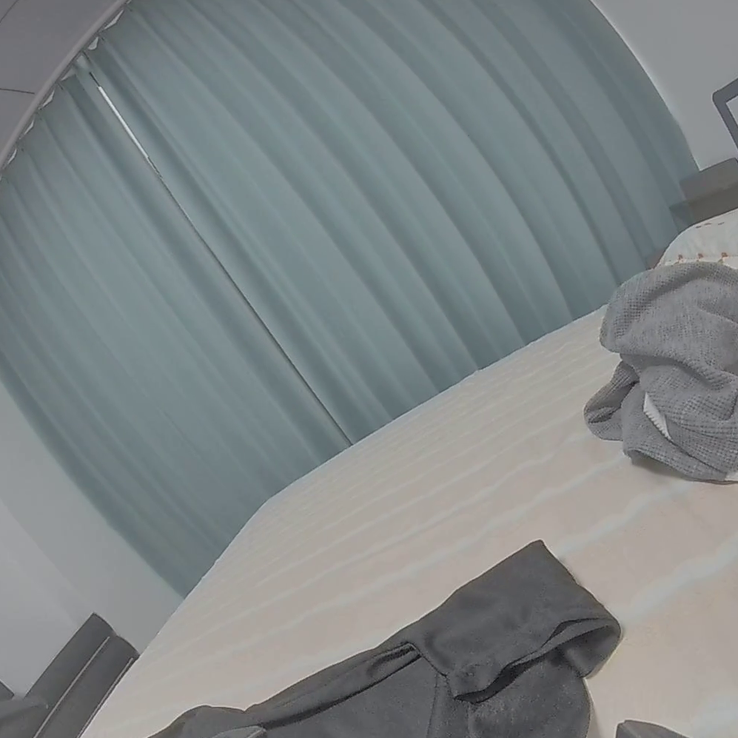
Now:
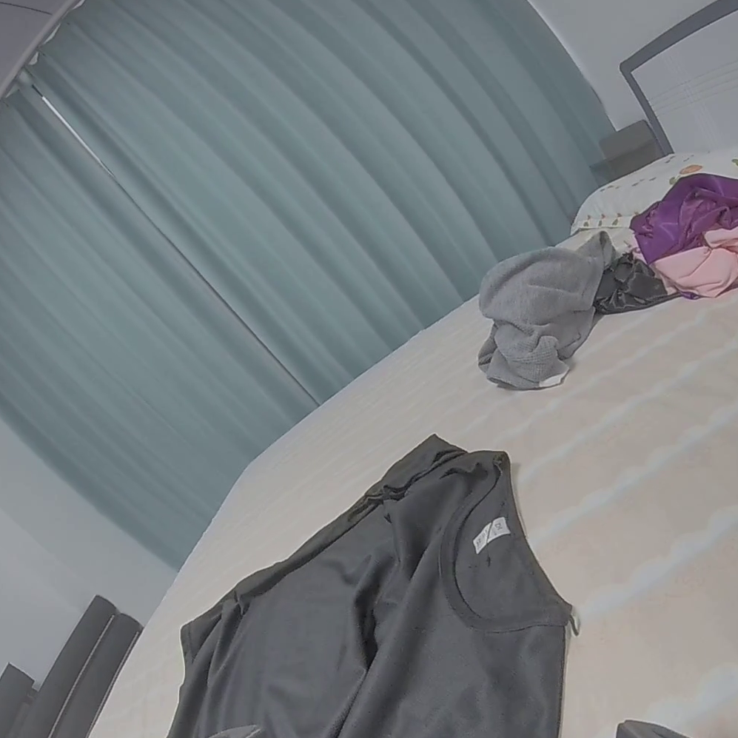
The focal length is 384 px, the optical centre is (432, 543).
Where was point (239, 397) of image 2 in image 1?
[266, 425]
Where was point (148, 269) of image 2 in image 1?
[183, 274]
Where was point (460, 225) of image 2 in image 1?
[527, 258]
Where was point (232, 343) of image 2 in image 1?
[264, 365]
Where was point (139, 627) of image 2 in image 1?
[133, 655]
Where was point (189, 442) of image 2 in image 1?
[208, 466]
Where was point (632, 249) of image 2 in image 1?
out of view
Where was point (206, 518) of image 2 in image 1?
[219, 549]
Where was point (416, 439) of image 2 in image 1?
[495, 538]
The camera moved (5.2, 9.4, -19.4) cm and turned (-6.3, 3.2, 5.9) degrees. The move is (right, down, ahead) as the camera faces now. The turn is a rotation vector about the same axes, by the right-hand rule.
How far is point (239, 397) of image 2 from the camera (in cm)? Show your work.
Match in image 1: (266, 425)
Lens distortion: too large to triangulate
Estimated depth ≈ 161.8 cm
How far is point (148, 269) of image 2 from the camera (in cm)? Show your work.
Match in image 1: (183, 274)
Lens distortion: too large to triangulate
Estimated depth ≈ 118.3 cm
